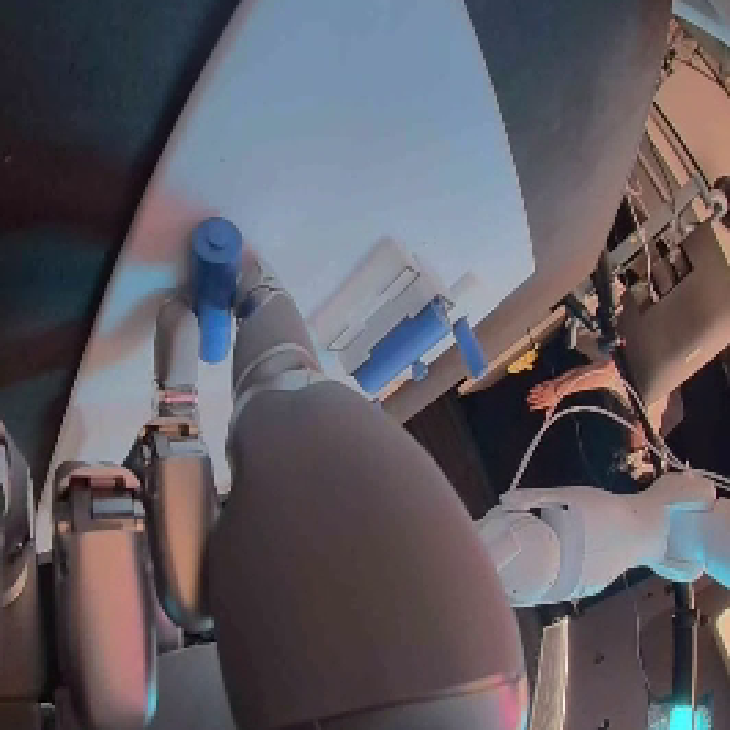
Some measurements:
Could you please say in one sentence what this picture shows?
A robotic hand grips a blue cylindrical object above a pale tabletop, with more blue pieces lying nearby.
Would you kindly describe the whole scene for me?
A robotic hand with jointed fingers is holding a blue cylindrical piece over a light-coloured table. Other blue parts and a pale, flat piece rest near the table's edge. In the background there are cables, equipment, a white robotic-looking arm and what appears to be a person's hand.
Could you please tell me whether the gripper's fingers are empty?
No, they're holding a blue object.
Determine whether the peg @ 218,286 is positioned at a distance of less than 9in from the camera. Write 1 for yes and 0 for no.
1
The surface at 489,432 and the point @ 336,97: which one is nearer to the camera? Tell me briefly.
The point @ 336,97 is closest.
